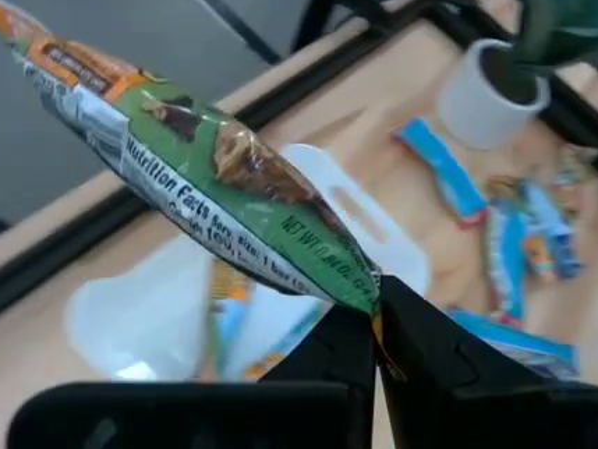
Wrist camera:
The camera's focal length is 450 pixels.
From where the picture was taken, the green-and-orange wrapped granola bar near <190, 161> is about 9.7 centimeters away.
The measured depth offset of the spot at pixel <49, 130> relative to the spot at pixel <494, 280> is 87.8 centimeters.
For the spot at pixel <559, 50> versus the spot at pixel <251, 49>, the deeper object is the spot at pixel <251, 49>.
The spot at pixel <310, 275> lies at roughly 9.2 centimeters from the camera.
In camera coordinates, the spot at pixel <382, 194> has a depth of 43.2 centimeters.
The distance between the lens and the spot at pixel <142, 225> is 35.2 centimeters.
